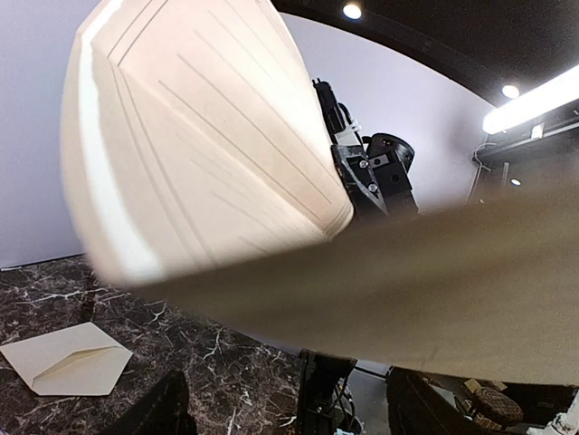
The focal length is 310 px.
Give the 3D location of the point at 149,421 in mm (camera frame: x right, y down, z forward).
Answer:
(-33, 51, 62)

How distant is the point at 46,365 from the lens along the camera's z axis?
34.8cm

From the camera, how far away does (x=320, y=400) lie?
59.9 cm

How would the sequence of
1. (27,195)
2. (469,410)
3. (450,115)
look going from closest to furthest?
(27,195), (450,115), (469,410)

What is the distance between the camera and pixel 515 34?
1.626m

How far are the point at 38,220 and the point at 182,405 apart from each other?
2.545 feet

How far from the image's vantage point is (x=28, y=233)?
1.915ft

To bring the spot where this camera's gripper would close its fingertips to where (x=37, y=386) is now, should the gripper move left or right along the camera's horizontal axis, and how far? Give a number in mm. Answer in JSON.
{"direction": "left", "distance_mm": 346}

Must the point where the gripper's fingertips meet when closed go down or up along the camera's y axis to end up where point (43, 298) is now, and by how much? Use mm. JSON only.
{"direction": "down", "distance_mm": 114}

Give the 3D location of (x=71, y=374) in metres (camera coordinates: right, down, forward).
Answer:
(-0.327, 0.241, 0.362)

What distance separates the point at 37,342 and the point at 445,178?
1037 millimetres

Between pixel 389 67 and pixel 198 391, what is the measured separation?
94.2cm

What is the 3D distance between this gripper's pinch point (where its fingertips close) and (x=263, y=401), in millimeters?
551

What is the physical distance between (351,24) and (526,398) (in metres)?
3.847

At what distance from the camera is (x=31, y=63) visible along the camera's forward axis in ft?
1.379

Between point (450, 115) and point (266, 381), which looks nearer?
point (266, 381)

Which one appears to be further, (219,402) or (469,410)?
(469,410)

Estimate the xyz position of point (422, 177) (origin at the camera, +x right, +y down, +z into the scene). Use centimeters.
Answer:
(40.2, -11.8, 81.8)

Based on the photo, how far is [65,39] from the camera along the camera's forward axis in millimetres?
472

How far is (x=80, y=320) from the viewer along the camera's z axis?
0.516 metres

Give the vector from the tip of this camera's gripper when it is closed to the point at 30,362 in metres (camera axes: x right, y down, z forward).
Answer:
(-0.388, 0.165, 0.238)

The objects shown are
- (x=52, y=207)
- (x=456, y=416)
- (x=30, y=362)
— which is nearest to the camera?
(x=456, y=416)

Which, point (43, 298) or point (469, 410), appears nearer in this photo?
point (43, 298)

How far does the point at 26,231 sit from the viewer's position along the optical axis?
0.575m

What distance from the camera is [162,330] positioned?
2.121ft

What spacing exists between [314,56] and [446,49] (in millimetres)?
2040

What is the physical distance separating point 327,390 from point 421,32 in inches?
103.23
